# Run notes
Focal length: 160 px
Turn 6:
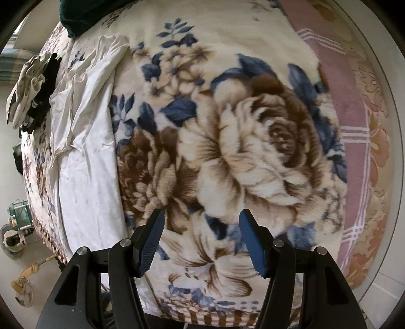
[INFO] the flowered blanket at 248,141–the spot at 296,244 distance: 15.5 cm.
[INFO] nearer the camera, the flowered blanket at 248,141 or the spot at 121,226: The flowered blanket at 248,141.
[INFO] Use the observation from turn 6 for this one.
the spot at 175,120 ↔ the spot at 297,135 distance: 15.9 cm.
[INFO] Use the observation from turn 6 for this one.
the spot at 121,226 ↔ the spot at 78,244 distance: 23.4 cm.
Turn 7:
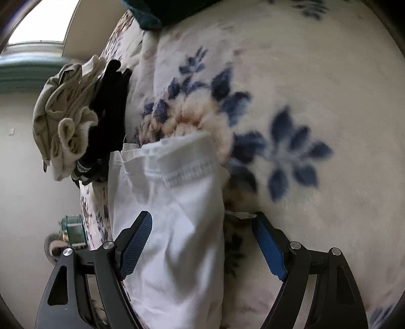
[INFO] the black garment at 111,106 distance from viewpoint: 24.2 cm.
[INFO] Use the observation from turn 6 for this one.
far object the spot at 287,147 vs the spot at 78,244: The spot at 78,244.
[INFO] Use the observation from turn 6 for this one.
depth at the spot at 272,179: 17.4 cm.
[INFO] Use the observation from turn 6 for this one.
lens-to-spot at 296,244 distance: 16.8 cm.
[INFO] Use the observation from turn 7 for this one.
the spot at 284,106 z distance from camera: 8.5 cm.
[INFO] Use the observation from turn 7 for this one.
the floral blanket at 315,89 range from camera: 6.9 cm.
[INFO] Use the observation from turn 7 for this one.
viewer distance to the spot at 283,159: 8.9 cm.
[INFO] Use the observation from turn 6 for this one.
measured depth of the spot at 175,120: 20.2 cm.
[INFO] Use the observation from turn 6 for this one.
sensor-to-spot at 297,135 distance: 15.7 cm.
